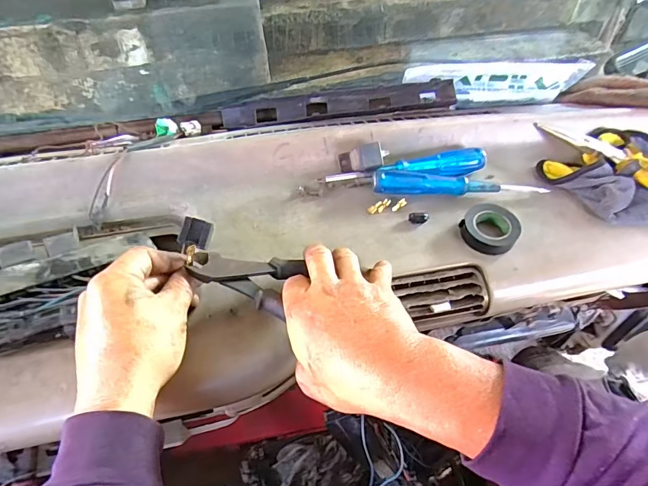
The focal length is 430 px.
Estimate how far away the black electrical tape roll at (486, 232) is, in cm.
44.5
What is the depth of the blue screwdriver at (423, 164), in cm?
49.4
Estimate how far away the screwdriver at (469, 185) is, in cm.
46.8
